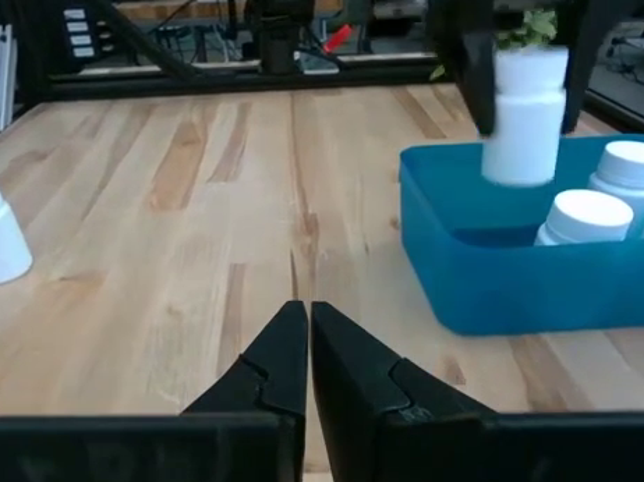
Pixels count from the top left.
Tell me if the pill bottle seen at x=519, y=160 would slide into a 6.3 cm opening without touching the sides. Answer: Yes
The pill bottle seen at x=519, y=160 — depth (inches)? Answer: 10.2
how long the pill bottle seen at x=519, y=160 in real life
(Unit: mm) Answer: 76
